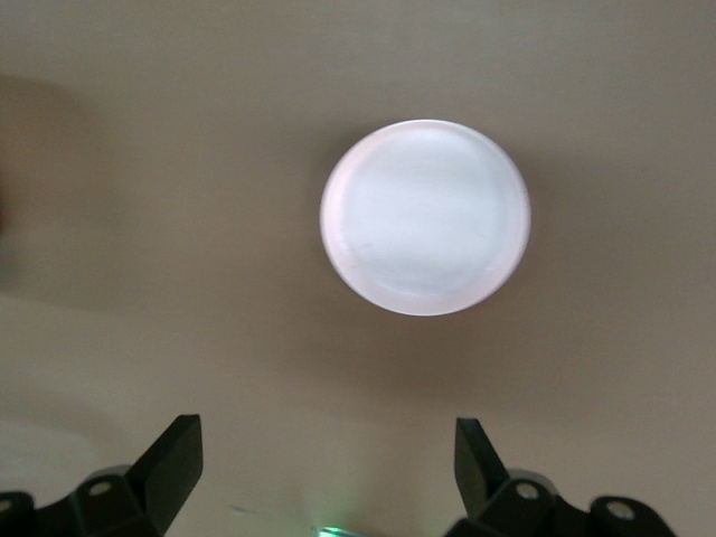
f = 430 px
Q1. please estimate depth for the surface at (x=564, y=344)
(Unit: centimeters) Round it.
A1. About 43 cm

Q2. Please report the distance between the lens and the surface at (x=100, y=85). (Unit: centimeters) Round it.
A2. About 41 cm

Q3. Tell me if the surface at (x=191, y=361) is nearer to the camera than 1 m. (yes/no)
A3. Yes

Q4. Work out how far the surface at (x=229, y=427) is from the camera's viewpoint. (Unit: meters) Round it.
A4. About 0.55 m

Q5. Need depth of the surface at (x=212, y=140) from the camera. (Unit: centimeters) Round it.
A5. About 42 cm

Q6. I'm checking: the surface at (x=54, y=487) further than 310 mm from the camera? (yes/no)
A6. Yes

